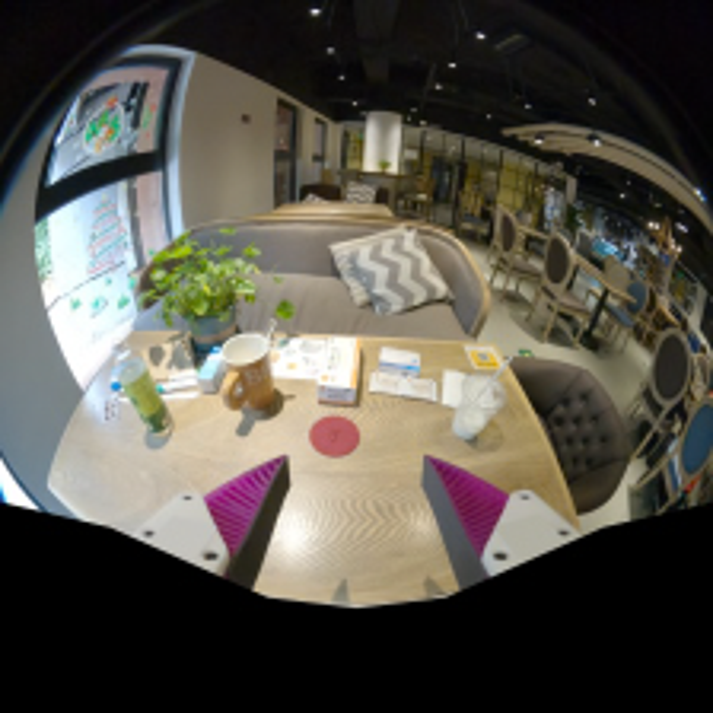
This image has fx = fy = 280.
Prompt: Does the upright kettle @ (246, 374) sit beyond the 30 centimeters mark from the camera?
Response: Yes

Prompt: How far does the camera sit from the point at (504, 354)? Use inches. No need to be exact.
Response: 79 inches

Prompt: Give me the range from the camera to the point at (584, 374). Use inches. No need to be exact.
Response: 29 inches

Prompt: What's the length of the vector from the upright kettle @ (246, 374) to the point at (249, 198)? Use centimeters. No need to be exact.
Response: 278 centimeters

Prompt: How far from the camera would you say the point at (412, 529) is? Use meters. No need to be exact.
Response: 0.35 meters

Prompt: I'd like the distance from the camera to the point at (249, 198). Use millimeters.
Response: 2442 millimeters

